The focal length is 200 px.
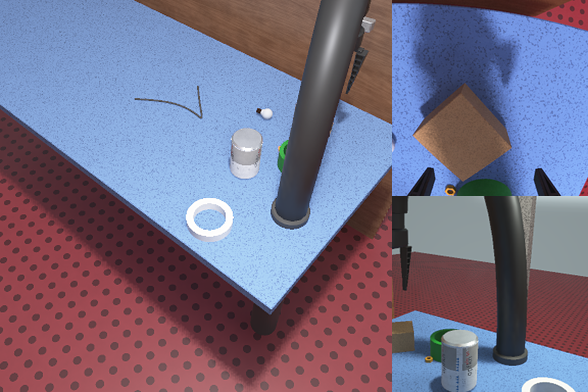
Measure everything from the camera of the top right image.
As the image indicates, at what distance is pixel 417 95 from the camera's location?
254 mm

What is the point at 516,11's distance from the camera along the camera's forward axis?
81.5cm

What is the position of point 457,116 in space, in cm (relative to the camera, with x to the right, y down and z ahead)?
(-3.5, 2.0, 20.7)

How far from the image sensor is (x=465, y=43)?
238 millimetres

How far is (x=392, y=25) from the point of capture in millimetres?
226

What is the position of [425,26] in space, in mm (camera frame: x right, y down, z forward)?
(-82, -90, 230)

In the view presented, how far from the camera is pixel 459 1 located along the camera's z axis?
73.4cm

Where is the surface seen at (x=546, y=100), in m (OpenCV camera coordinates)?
(0.078, 0.004, 0.264)

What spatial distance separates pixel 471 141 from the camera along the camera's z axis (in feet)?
0.708

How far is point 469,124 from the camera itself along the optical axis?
21.0 cm

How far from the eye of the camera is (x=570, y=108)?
269 millimetres

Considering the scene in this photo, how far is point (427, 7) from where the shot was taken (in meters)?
0.223
